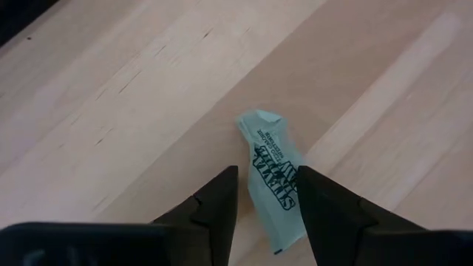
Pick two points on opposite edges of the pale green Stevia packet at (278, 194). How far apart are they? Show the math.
Real size ~ 5.6 cm
Edges: (266, 112), (287, 247)
Apparent size = sqrt((287 - 266)**2 + (247 - 112)**2) = 137 px
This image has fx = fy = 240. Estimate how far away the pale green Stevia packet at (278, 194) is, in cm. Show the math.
Depth = focal length * real size / apparent size = 240 * 5.6 / 137 = 9.8 cm
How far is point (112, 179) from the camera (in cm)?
10.2
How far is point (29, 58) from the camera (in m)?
0.108
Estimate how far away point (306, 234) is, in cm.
10.0
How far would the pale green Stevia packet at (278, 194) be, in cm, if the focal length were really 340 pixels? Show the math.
Depth = focal length * real size / apparent size = 340 * 5.6 / 137 = 13.9 cm
